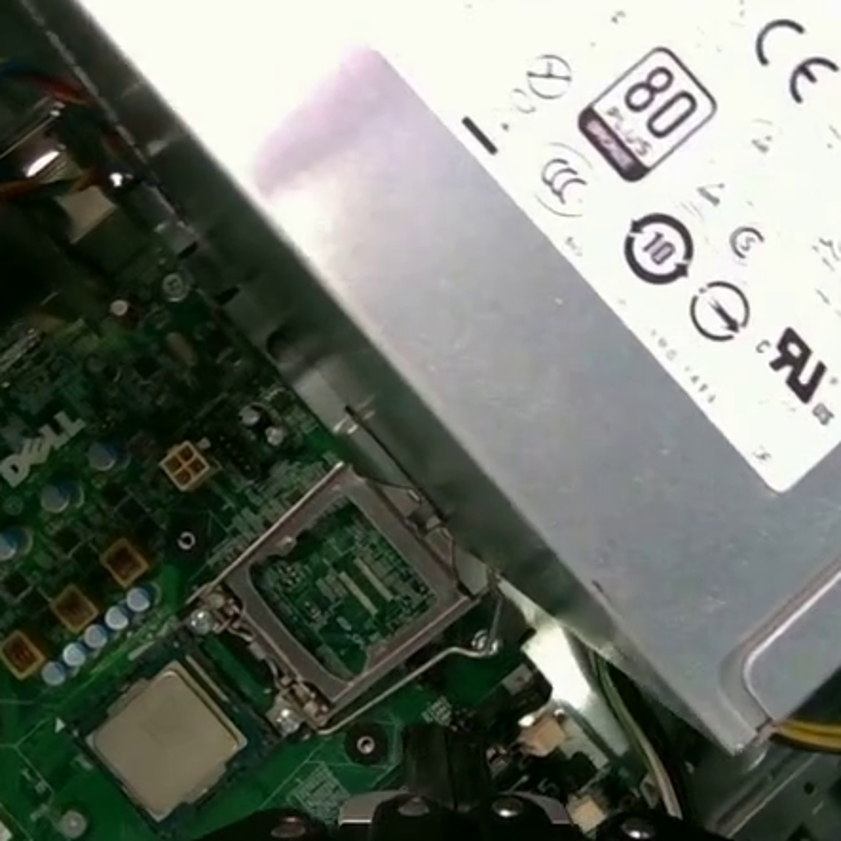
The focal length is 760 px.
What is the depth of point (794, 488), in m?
0.071
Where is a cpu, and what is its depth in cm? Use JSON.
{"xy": [166, 737], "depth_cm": 20.2}
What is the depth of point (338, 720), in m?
0.208
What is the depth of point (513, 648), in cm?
21.3
